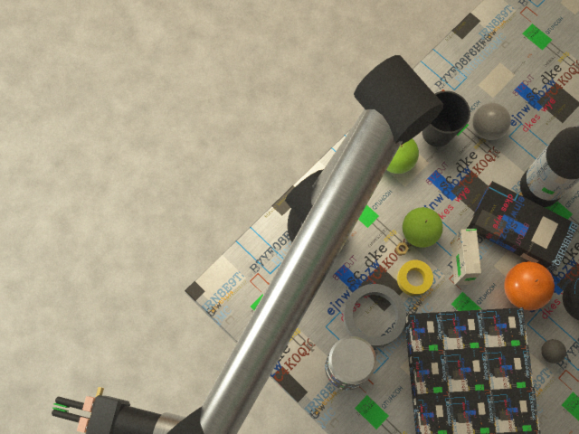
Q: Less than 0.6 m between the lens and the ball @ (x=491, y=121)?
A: No
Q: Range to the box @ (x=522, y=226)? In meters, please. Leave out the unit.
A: 1.44
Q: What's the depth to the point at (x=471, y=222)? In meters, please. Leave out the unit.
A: 1.44
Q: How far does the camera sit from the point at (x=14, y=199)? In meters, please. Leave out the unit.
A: 2.38
